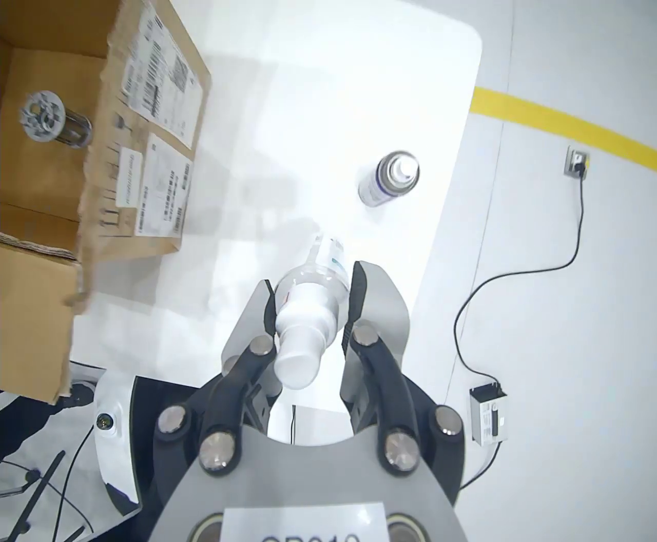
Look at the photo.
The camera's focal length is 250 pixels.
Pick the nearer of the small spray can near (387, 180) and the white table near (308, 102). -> small spray can
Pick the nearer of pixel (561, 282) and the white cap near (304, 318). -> white cap near (304, 318)
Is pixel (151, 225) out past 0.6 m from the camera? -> Nope
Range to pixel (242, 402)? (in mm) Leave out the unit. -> 72
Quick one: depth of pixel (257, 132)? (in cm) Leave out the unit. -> 32.7
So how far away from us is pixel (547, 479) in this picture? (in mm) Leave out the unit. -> 1099
